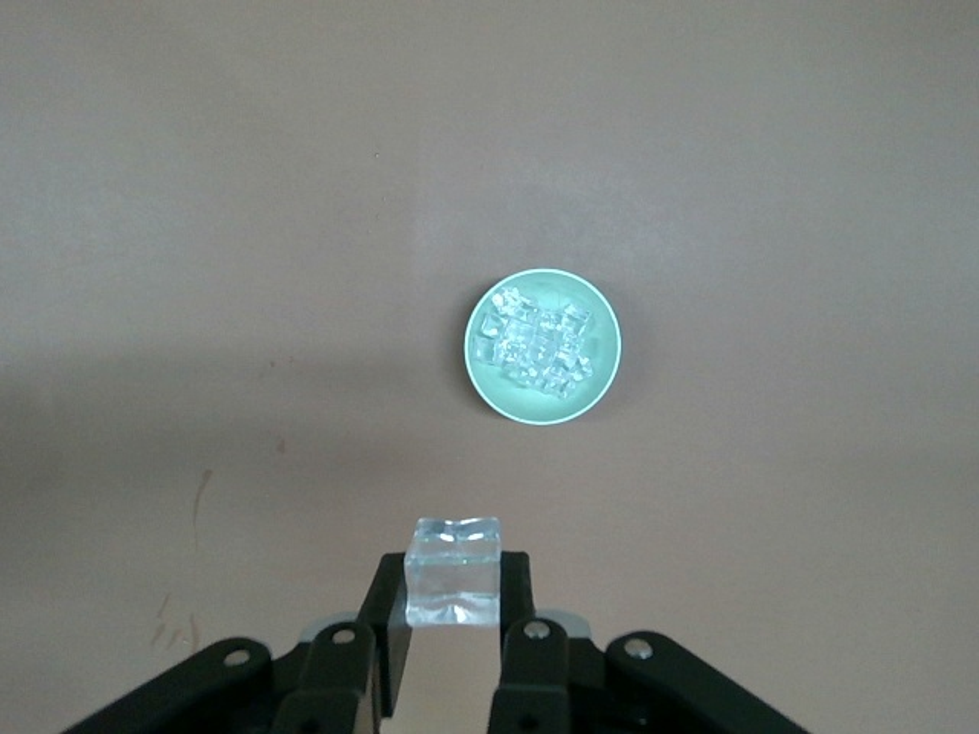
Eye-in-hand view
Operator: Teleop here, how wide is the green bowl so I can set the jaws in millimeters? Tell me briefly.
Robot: Approximately 137 mm.
